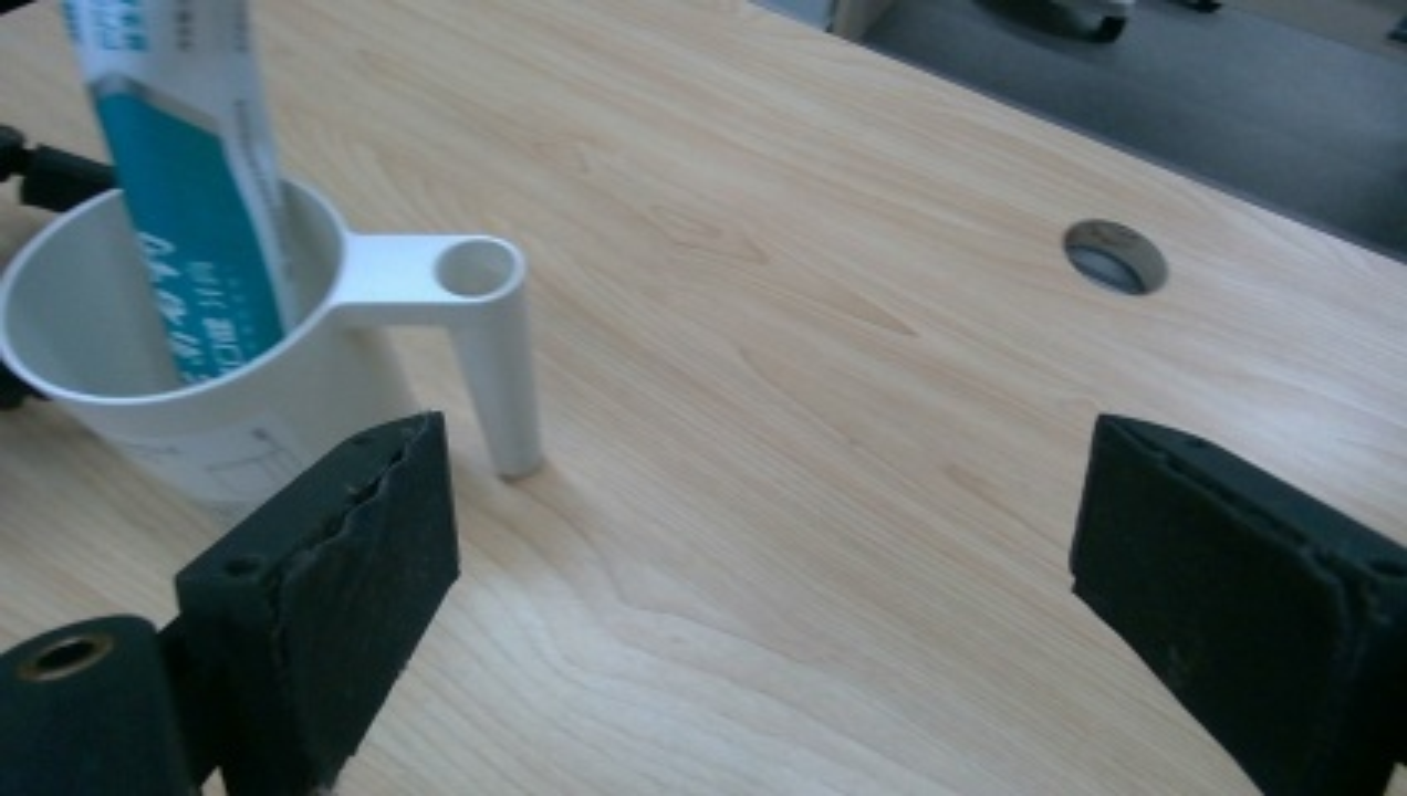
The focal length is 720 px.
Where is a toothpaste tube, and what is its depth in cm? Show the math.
Location: (167, 64)
Edges: (127, 193), (272, 147)
Span in the image = sqrt((272 - 127)^2 + (193 - 147)^2) = 152 px
Actual span: about 3.3 cm
Depth = focal length * actual span / span in the image = 720 * 3.3 / 152 = 15.6 cm
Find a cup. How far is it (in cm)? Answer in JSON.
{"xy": [220, 436], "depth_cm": 16.3}
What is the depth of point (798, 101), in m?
0.389
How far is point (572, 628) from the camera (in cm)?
22.4
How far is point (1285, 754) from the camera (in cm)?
6.5
